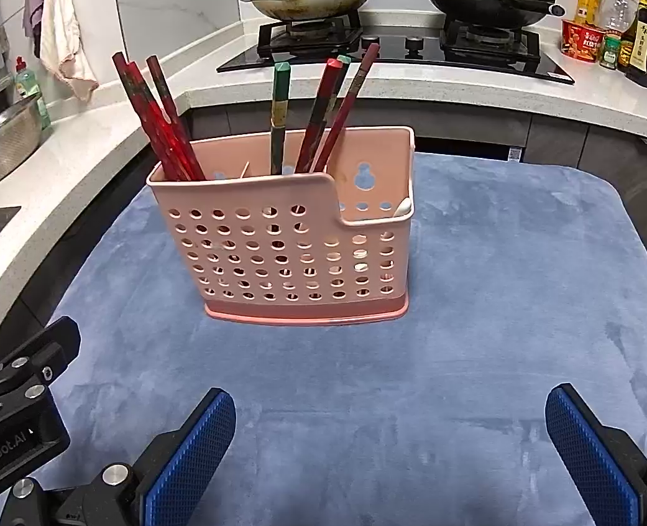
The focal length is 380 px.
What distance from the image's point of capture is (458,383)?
0.884 ft

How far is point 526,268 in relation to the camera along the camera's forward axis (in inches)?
13.38

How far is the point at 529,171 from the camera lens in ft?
1.501

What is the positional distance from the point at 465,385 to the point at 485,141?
21.37 inches

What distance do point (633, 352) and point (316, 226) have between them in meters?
0.295

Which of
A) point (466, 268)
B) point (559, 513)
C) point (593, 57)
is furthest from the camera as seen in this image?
point (593, 57)

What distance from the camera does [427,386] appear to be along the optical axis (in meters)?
0.272

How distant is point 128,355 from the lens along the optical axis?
0.328 m

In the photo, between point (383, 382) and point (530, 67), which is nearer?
point (383, 382)

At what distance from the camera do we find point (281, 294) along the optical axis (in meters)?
0.308

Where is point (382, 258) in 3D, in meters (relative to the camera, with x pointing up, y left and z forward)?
(0.003, -0.042, 0.276)

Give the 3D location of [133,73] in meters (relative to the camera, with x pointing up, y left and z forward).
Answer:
(0.139, 0.146, 0.236)

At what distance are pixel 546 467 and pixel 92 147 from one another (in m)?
0.751

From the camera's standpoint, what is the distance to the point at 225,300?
33.0 centimetres

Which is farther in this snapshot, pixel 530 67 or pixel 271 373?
pixel 530 67

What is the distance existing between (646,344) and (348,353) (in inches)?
10.89

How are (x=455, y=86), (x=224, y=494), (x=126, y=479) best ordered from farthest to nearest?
(x=455, y=86)
(x=224, y=494)
(x=126, y=479)

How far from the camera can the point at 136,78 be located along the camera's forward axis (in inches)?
9.38

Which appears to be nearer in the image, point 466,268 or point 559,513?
point 559,513

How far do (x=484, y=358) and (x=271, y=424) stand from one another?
17.5 centimetres

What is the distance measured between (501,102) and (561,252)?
364mm

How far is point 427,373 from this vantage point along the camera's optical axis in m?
0.279

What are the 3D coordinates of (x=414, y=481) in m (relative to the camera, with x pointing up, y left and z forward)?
(-0.146, -0.056, 0.223)
